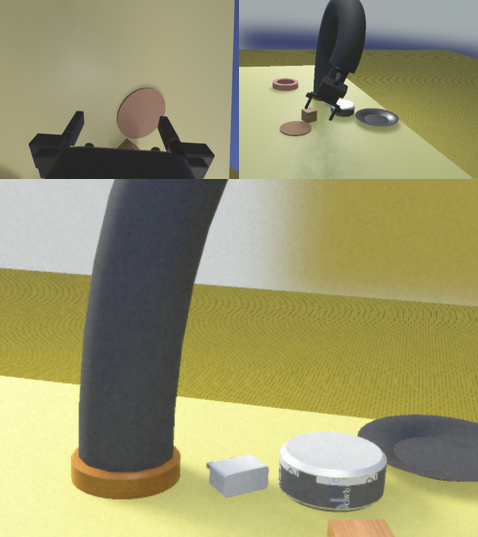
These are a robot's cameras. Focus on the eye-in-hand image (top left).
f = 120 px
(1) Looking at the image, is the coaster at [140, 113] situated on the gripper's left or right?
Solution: right
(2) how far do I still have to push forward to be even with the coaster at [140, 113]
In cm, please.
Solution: 8.7
